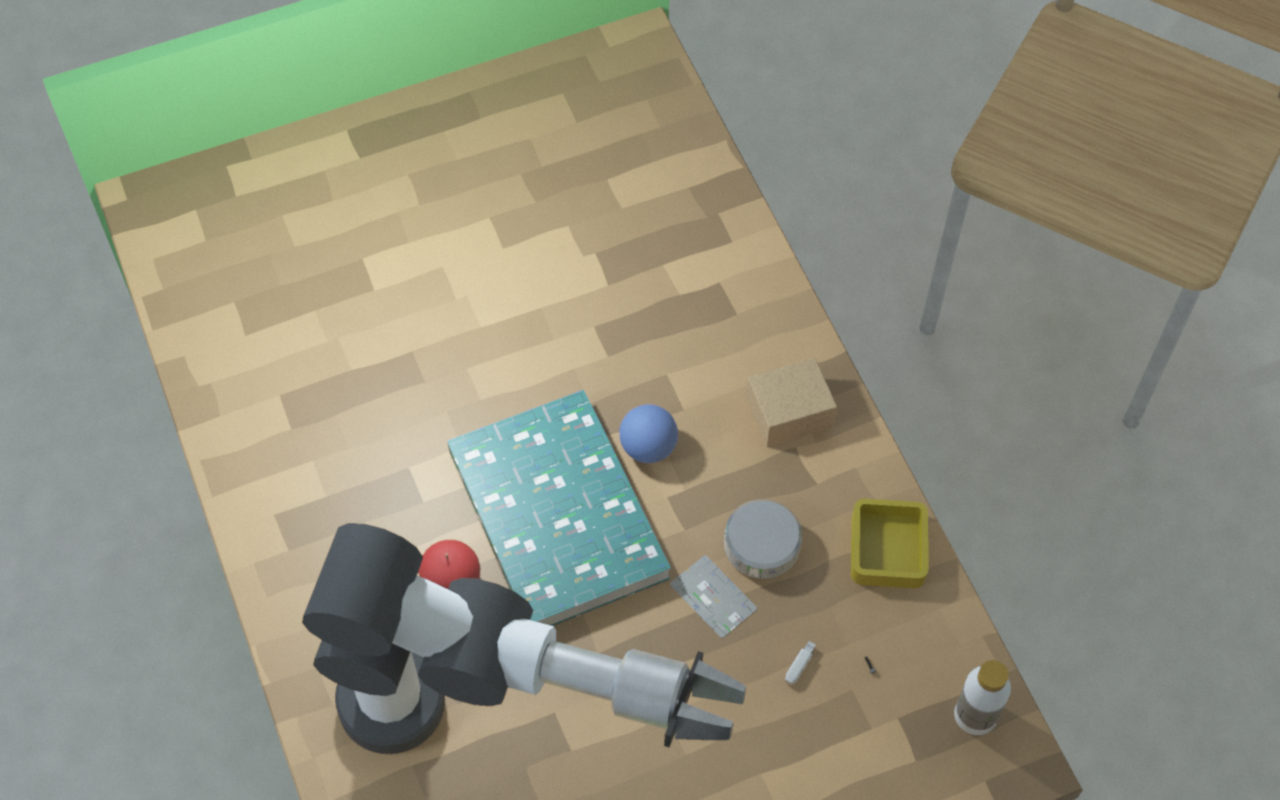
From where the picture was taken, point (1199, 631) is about 10 ft away.
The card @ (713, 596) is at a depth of 7 ft.
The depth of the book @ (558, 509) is 7 ft.
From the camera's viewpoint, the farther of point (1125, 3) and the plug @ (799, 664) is point (1125, 3).
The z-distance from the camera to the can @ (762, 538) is 7 ft.
